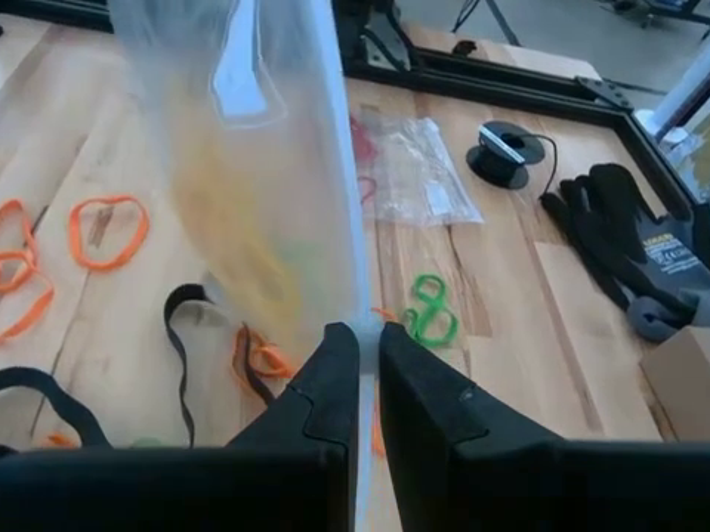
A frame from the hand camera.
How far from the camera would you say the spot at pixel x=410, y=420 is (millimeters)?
About 78 millimeters.
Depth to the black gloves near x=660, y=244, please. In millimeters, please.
About 455 millimeters.
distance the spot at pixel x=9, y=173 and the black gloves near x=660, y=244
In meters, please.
About 0.55 meters.
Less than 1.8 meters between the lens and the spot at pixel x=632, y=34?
Nope.
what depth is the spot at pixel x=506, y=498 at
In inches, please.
About 2 inches.
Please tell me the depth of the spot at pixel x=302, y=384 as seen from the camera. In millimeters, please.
About 75 millimeters.
